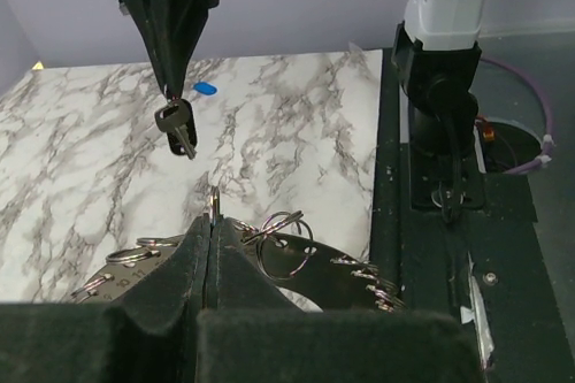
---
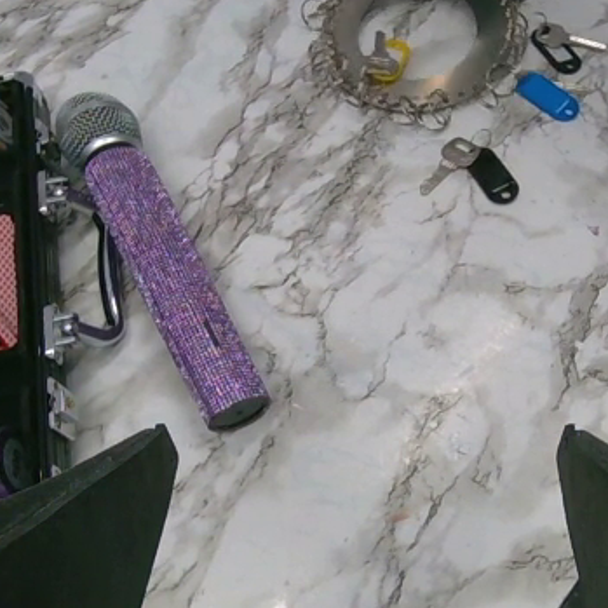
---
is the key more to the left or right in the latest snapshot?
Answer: right
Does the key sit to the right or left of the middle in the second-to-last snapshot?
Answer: left
